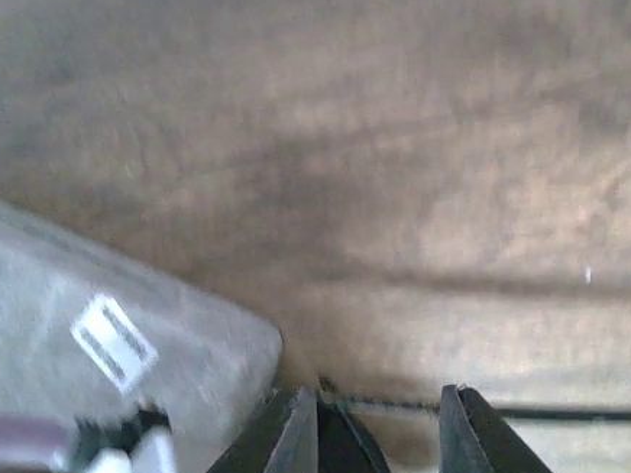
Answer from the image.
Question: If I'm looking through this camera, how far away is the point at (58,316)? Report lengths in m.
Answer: 0.188 m

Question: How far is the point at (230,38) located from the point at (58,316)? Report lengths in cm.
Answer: 10.6 cm

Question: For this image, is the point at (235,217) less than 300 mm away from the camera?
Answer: Yes

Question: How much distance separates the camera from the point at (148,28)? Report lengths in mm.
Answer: 200 mm

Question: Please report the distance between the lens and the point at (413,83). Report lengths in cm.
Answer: 17.0 cm

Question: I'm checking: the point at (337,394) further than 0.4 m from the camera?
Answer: No

